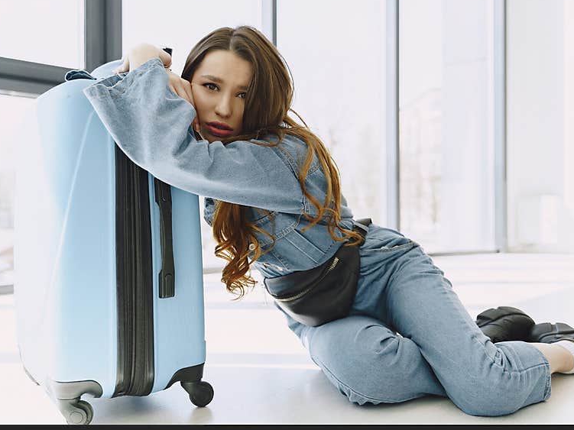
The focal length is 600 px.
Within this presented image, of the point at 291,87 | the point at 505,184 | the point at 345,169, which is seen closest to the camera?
the point at 291,87

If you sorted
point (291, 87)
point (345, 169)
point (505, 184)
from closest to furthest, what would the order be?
point (291, 87)
point (345, 169)
point (505, 184)

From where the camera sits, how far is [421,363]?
41.2 inches

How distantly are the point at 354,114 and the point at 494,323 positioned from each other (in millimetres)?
2581

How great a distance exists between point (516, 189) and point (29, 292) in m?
4.47

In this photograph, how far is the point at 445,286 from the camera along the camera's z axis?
1.12 metres

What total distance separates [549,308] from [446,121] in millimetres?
2664

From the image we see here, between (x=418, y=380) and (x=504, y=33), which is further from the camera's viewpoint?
(x=504, y=33)

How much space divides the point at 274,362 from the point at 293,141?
0.56m

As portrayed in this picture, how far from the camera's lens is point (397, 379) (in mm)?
1017

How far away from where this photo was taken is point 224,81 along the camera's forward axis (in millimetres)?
1074

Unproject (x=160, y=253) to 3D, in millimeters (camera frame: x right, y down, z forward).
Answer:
(-198, 61, 938)

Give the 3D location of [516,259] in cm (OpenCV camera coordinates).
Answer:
(157, 30, 409)

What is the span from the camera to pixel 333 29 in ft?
11.9

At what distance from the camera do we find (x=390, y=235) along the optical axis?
3.93 ft

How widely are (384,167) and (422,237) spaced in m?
0.61

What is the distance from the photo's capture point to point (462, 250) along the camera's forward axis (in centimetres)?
455

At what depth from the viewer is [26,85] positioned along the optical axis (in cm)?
234

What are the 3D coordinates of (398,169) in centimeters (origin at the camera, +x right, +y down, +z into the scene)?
(73, -30, 394)

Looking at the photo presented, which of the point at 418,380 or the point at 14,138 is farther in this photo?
the point at 14,138

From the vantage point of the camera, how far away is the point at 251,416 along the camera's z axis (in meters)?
0.98

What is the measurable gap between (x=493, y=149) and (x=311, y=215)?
4.17 metres
